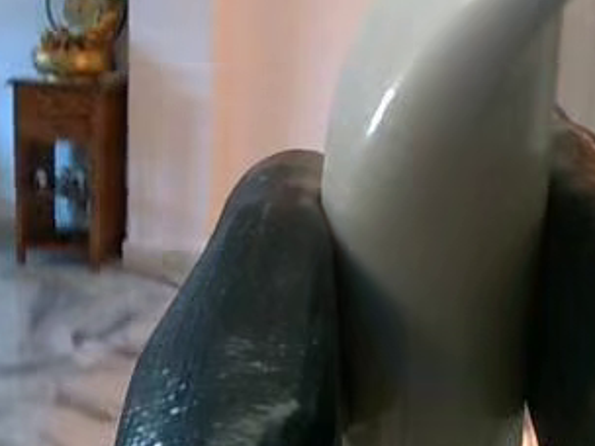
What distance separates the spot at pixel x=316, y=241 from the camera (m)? 0.070 meters.
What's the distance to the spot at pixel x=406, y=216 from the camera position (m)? 0.068 meters.
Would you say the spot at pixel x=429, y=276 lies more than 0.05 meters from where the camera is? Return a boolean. True
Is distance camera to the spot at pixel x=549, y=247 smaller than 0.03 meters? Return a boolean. False
